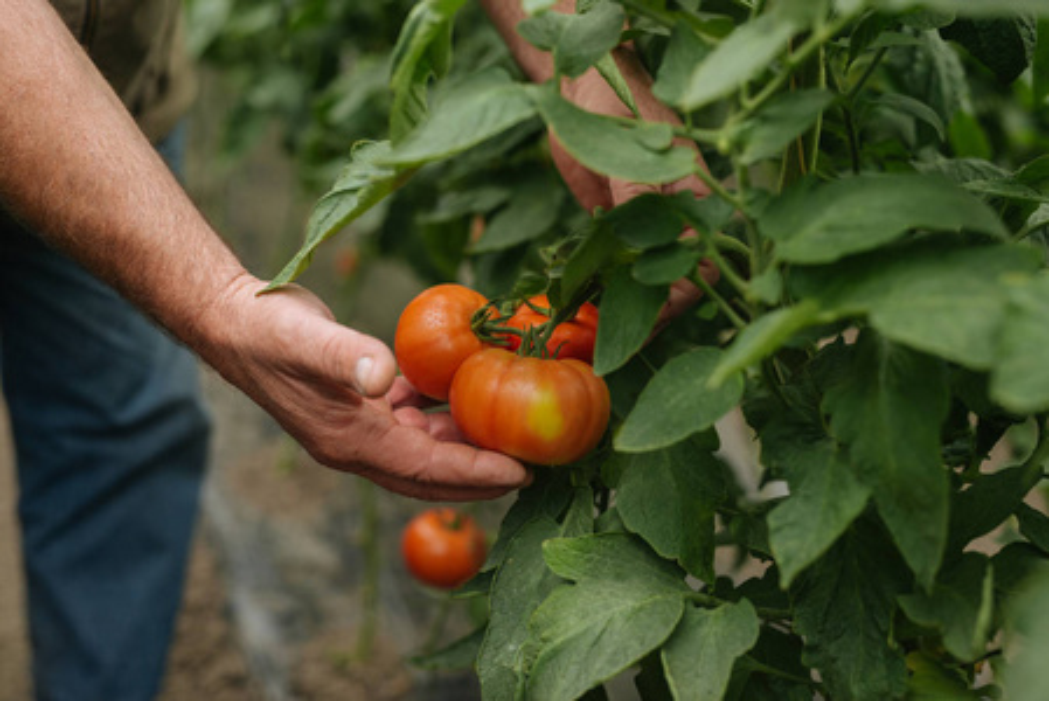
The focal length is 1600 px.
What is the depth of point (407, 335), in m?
0.922
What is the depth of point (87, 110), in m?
0.944
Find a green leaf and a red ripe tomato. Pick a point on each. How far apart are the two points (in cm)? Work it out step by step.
Green leaf: at (898, 442), depth: about 69.3 cm
Red ripe tomato: at (529, 405), depth: about 85.7 cm
Difference across the image: about 16.0 cm
Depth difference = 85.7 - 69.3 = 16.4 cm
Distance = sqrt(difference across the image^2 + depth difference^2) = sqrt(16.0^2 + 16.4^2) = 22.9 cm
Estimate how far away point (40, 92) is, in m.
0.930
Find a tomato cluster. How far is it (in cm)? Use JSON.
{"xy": [503, 377], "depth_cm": 87.1}
